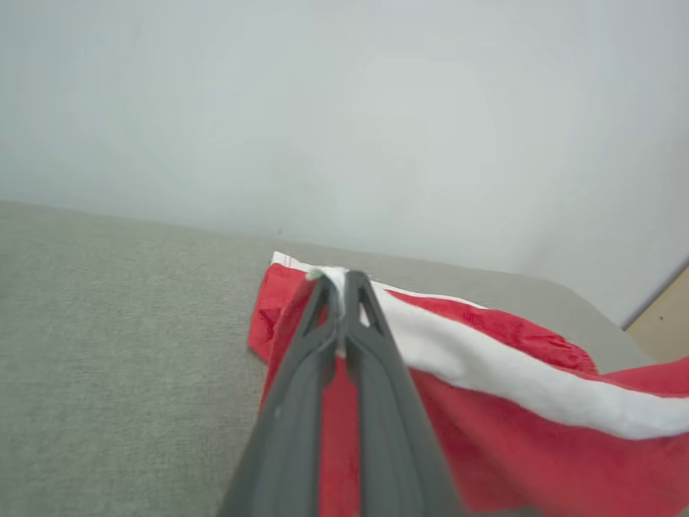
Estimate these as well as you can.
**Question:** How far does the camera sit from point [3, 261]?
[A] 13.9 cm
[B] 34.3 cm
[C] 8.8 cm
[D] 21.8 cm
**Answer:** D

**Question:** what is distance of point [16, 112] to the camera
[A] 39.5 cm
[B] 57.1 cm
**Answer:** A

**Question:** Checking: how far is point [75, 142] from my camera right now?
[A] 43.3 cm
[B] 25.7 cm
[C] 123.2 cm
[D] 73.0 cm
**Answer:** A

